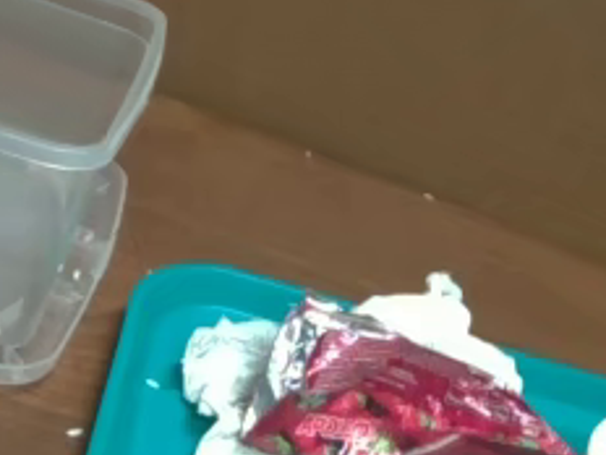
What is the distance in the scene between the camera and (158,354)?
1.201ft

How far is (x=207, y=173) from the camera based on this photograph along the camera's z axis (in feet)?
1.75

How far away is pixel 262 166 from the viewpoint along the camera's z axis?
0.57 m

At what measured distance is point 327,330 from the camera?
12.74 inches

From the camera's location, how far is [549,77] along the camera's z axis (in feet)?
1.93

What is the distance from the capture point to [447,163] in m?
0.62

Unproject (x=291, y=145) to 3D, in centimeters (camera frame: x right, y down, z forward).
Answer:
(-0.9, -6.0, 62.3)

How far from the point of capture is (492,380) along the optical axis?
34.2 cm

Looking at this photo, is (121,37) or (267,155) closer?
(121,37)

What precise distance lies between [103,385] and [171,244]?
0.396 feet

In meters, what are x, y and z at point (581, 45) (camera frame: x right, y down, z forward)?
(0.186, -0.121, 0.576)

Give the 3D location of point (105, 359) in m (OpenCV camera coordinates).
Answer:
(-0.083, 0.056, 0.356)

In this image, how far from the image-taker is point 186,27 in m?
0.59

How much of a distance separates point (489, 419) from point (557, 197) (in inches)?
13.16

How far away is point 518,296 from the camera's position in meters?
0.55

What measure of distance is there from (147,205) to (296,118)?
0.17 meters

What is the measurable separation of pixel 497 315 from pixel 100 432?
0.951 feet

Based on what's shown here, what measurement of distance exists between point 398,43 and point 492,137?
0.10 metres

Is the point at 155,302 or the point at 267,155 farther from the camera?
the point at 267,155

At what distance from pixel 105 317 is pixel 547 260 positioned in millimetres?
353
